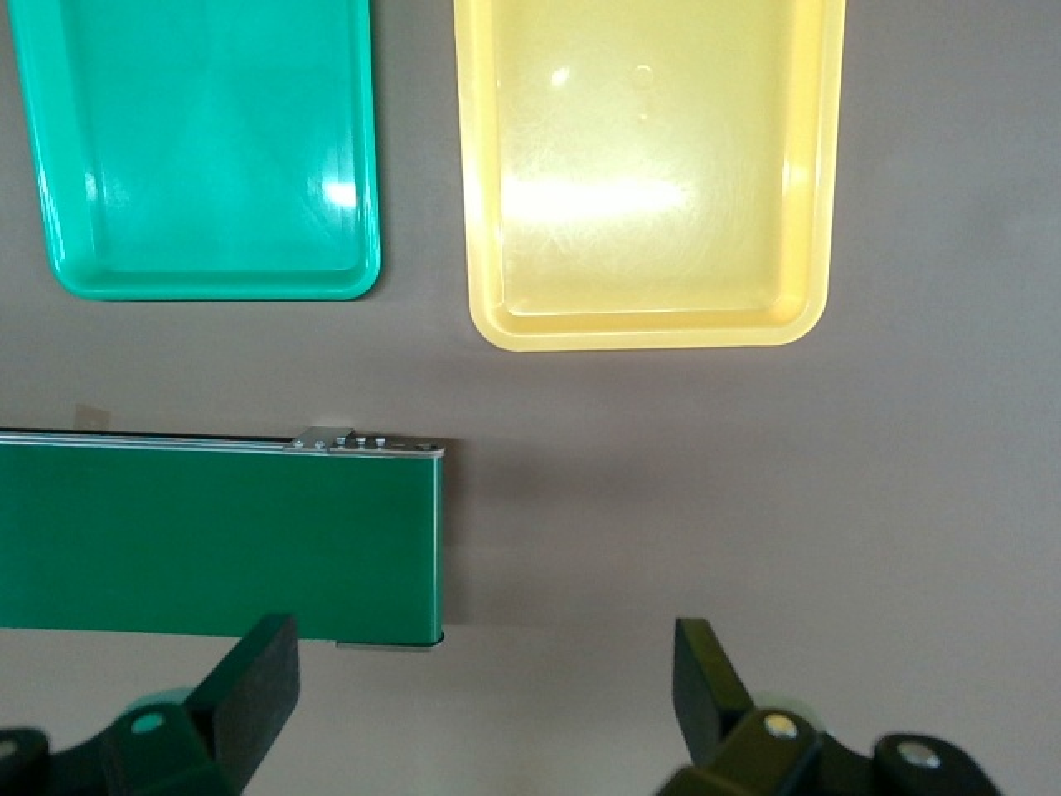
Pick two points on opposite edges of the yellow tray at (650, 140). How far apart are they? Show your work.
Actual span: about 26.4 cm
Opposite edges: (465, 174), (833, 174)
Span in pixels = 833 - 465 = 368 px
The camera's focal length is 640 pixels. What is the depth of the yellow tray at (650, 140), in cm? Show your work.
Distance = focal length * actual span / span in pixels = 640 * 26.4 / 368 = 45.9 cm
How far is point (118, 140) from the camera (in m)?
0.484
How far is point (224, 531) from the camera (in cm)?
47.5
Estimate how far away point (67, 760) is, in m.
0.103
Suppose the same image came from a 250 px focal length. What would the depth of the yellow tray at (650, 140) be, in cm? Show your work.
Distance = focal length * actual span / span in pixels = 250 * 26.4 / 368 = 17.9 cm
